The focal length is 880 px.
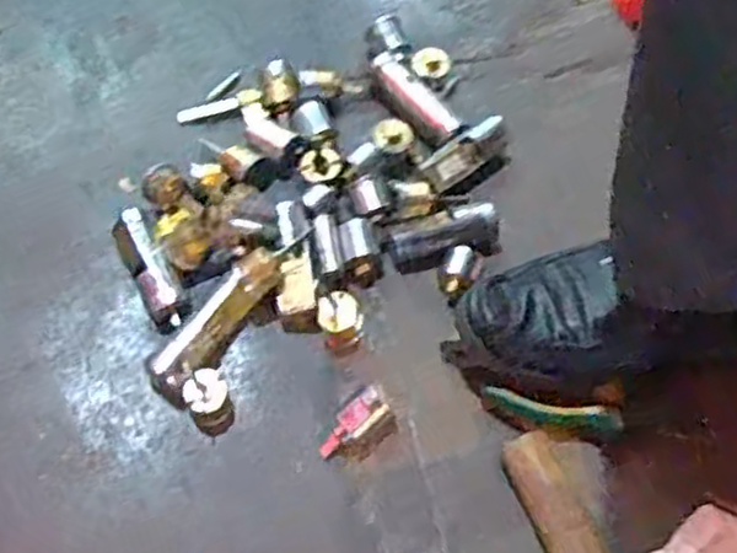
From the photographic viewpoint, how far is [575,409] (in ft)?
1.913

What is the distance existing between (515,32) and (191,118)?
28.5cm

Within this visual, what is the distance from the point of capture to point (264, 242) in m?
0.614

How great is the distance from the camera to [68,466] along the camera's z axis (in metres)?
0.576

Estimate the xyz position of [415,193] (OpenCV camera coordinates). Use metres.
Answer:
(0.034, -0.060, 0.637)

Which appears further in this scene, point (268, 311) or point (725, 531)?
point (268, 311)

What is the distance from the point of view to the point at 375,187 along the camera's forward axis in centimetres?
63.2

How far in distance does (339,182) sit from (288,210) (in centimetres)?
4.8

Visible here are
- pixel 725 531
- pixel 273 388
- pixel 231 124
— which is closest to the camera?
pixel 725 531

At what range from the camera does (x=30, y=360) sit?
23.64 inches

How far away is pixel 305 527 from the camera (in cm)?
56.7

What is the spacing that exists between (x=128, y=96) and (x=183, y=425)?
273mm

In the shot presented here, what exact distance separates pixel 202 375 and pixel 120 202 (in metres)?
0.159

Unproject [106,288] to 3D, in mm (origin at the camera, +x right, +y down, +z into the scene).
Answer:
(-187, 8, 622)

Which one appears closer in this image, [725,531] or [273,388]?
[725,531]

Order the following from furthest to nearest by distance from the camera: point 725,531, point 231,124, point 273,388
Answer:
point 231,124 → point 273,388 → point 725,531

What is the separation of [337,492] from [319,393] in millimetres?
67

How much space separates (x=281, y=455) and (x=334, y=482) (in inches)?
1.55

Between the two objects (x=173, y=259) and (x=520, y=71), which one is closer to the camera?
(x=173, y=259)

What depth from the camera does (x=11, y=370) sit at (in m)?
0.597

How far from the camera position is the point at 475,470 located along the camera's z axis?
578mm

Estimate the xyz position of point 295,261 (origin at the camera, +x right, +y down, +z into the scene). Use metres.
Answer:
(-0.050, -0.011, 0.608)

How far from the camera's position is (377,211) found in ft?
2.064
